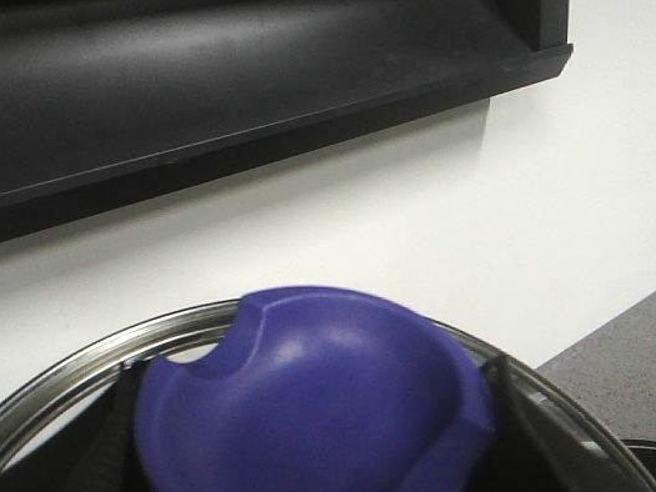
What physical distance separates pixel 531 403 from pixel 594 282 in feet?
1.984

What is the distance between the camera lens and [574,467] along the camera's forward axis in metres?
0.084

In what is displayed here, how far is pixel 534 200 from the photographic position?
569 mm

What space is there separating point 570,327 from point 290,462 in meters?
0.602

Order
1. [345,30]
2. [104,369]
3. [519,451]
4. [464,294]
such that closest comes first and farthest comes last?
[519,451] < [104,369] < [345,30] < [464,294]

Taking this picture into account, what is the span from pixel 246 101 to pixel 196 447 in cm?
25.6

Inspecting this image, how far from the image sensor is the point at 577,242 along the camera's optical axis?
62.3cm

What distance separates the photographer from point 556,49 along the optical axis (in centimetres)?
43.7

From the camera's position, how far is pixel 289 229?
16.81 inches

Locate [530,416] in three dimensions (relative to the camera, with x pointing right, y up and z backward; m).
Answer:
(0.032, -0.027, -0.098)

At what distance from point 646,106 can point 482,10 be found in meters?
0.300

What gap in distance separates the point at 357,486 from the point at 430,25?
1.182 feet

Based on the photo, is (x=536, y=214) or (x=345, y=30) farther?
(x=536, y=214)

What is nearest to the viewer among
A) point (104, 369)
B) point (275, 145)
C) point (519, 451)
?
point (519, 451)

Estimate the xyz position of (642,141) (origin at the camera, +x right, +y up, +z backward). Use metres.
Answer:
(0.327, 0.109, -0.649)

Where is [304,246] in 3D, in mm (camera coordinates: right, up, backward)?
(-17, 0, -437)

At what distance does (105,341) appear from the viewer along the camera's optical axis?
0.178 meters

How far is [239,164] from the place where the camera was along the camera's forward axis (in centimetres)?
32.5

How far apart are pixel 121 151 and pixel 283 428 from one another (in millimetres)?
216

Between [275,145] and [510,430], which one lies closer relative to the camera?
[510,430]

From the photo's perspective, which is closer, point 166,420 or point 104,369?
point 166,420

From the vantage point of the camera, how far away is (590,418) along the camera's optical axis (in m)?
0.172

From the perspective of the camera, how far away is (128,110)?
30.2cm
